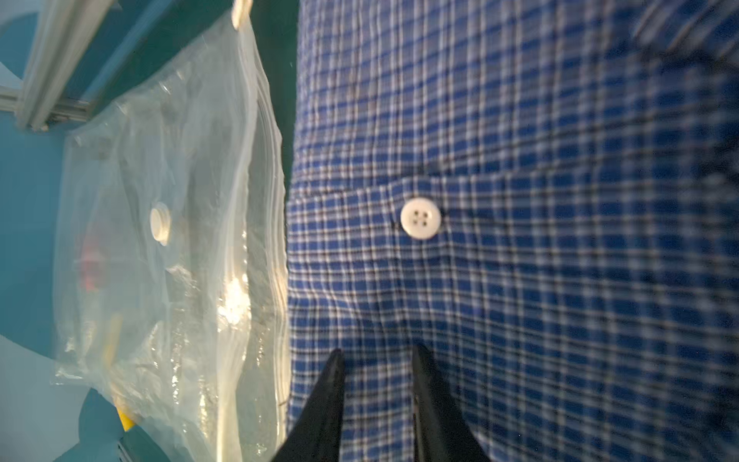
Query: Depth estimate for the spot at pixel (302, 305), please. I need it in cm.
Result: 11.6
Query: Distance, the spot at pixel (623, 306) to the spot at pixel (80, 51)? I need it in cm.
Result: 53.7
Query: The spot at pixel (80, 51) or the spot at pixel (480, 224): which one is nearer the camera?
Result: spot at pixel (480, 224)
Query: How far from the camera would you say the spot at pixel (623, 306) is? I need it in cm.
Result: 6.9
